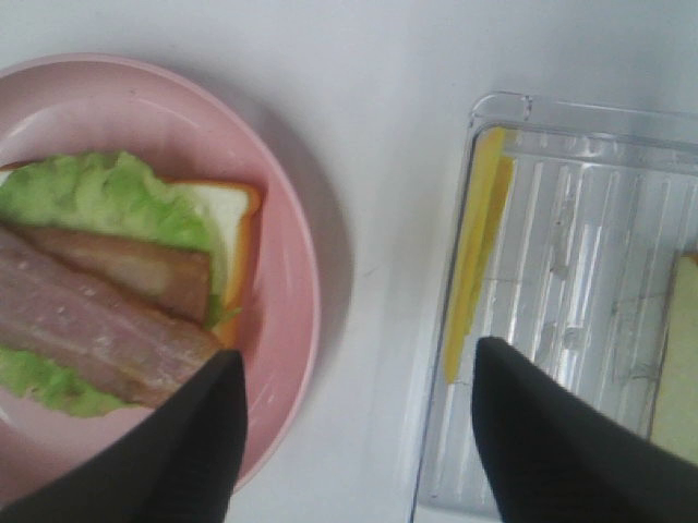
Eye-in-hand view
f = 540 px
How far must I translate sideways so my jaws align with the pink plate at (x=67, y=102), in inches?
left by 5.3 inches
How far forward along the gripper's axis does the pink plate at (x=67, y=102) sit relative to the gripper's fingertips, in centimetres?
~17.3 centimetres
